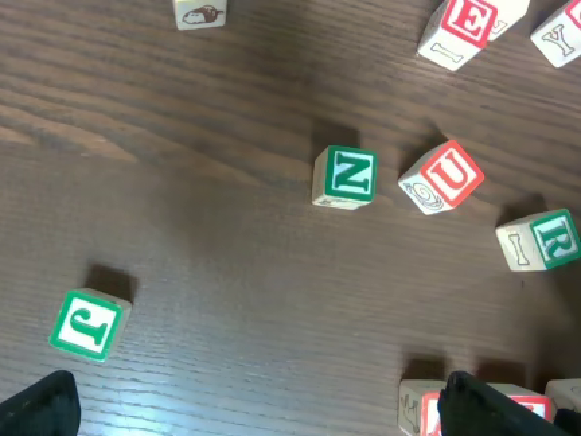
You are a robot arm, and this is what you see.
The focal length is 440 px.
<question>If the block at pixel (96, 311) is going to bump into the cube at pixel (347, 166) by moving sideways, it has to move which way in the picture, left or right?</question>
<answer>right</answer>
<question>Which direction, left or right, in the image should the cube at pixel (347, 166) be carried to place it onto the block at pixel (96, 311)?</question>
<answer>left</answer>
